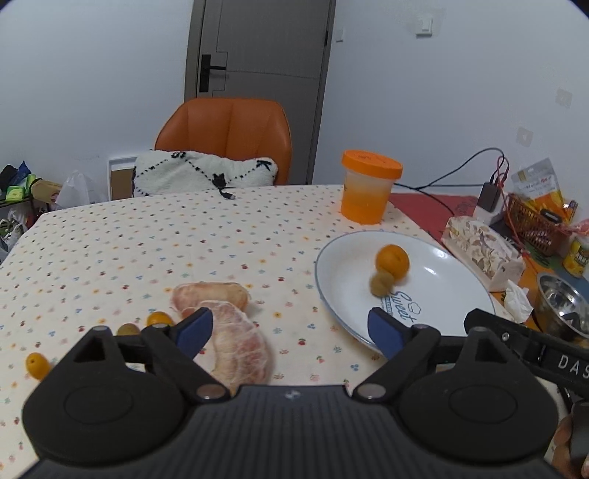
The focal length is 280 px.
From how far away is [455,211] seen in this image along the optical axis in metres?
0.58

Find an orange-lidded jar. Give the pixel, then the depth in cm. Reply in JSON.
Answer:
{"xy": [368, 186], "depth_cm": 40.9}

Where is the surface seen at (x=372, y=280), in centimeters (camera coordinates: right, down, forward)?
(8.6, 3.6, 28.3)

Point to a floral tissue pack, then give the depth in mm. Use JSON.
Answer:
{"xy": [482, 251], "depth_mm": 327}

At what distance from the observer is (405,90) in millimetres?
973

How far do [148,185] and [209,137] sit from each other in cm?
27.1

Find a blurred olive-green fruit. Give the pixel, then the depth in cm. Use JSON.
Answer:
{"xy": [383, 283], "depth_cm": 27.8}

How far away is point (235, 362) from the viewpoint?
0.615ft

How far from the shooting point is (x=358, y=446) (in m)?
0.04

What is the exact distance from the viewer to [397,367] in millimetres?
70

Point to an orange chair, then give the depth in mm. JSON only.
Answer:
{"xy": [228, 136], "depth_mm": 875}

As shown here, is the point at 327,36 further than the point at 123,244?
Yes

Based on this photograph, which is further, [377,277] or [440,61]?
[440,61]

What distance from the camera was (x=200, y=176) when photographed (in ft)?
2.54

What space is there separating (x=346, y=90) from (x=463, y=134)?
0.83 m

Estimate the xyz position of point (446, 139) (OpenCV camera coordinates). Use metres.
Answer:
(0.573, -0.395, 0.846)

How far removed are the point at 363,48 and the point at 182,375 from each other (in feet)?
5.20

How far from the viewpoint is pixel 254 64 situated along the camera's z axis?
1.35 m

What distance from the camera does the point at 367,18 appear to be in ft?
3.41

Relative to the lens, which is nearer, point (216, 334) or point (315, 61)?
point (216, 334)

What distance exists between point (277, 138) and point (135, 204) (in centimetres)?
52.9

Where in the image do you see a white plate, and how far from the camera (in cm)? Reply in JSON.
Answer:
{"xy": [434, 254], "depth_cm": 32.1}
